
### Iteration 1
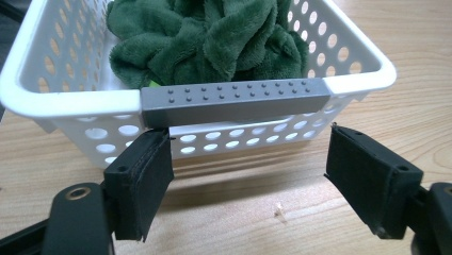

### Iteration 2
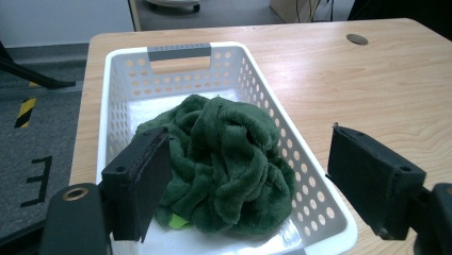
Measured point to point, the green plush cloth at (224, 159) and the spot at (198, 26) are 1.652 meters apart.
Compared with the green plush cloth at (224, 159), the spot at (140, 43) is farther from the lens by 0.231 meters.
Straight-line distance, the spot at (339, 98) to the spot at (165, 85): 0.273 meters.
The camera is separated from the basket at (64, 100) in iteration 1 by 0.081 meters.
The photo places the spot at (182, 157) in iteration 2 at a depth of 0.217 meters.
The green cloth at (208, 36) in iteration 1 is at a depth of 0.136 meters.
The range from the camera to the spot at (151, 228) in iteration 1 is 0.129 meters.
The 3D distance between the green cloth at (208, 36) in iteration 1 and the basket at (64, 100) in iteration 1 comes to 0.085 meters.
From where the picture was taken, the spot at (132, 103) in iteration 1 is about 0.085 meters away.
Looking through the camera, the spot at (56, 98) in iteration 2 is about 1.131 meters away.
